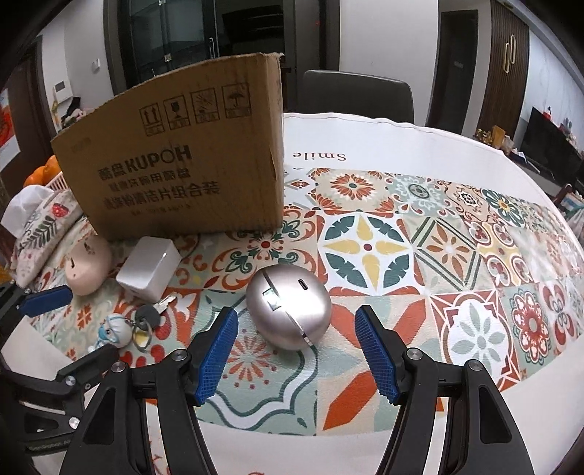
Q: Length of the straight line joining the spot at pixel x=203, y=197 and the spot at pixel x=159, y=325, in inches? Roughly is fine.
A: 4 inches.
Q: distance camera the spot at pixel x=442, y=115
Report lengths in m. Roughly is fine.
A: 2.20 metres.
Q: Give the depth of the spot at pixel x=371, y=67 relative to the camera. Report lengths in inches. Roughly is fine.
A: 35 inches.
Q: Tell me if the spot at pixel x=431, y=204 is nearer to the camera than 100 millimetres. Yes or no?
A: No.
